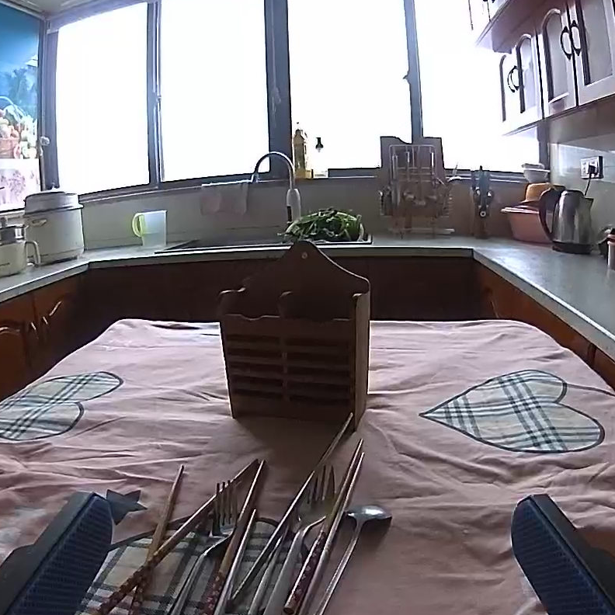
the slatted wooden holder at (x=297, y=351) span across = 15.2 centimeters
the spoon at (x=366, y=515)/the slatted wooden holder at (x=297, y=351) farther from lens = the slatted wooden holder
the table at (x=495, y=602) depth = 24.9 centimeters
